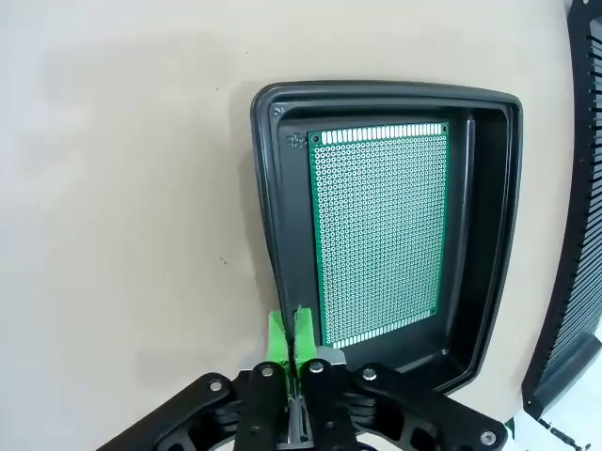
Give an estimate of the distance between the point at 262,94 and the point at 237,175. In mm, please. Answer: 39mm
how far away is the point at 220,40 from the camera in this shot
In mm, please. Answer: 113mm
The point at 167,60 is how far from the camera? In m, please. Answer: 0.108m
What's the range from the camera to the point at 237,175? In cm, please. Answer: 13.2cm
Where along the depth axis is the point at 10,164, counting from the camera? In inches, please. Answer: 3.8in
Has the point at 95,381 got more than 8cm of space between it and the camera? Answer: yes
